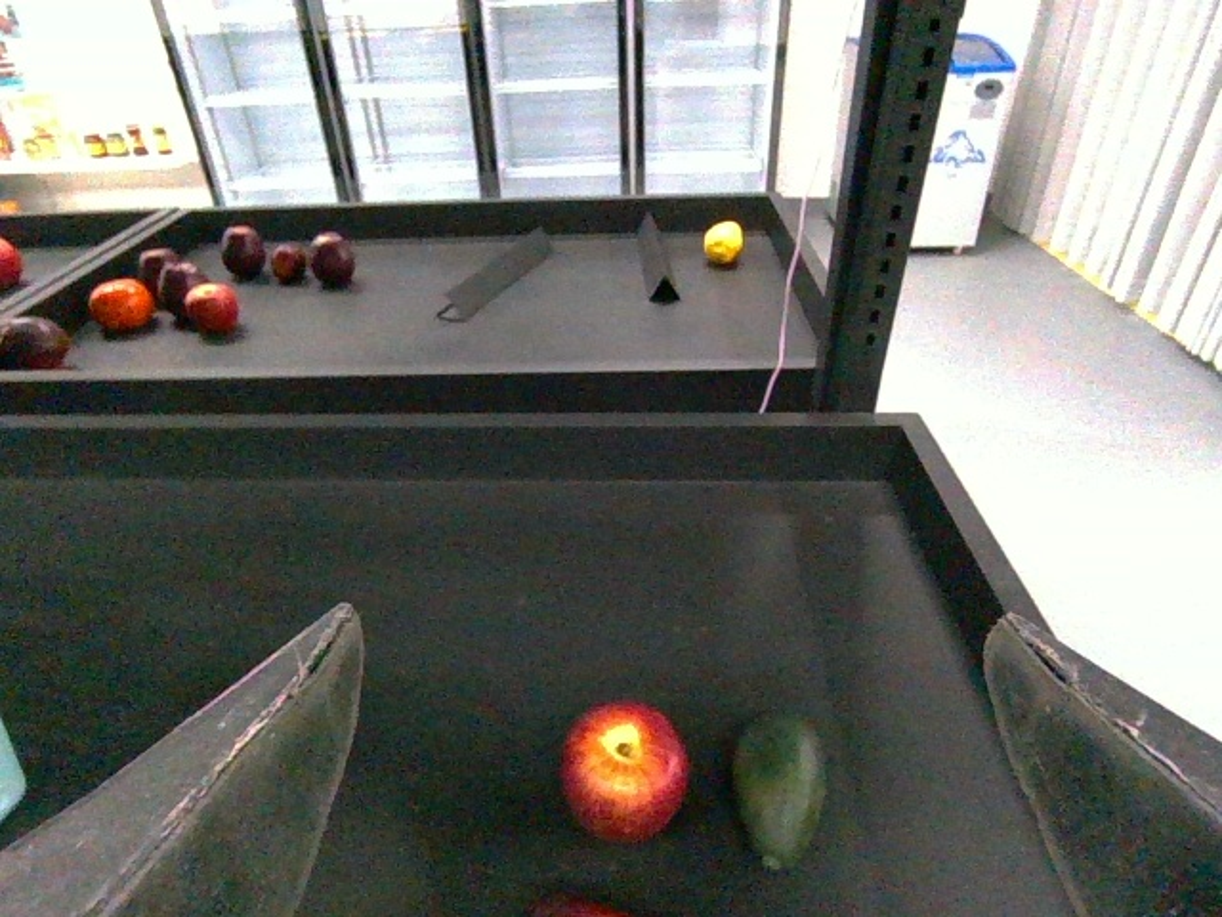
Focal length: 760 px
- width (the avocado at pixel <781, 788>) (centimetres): 5.6
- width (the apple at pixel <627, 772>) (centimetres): 7.8
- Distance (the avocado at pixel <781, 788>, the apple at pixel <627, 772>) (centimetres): 9.7
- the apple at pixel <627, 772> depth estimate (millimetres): 455
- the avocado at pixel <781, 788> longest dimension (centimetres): 9.5
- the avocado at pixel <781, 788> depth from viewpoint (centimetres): 46.7
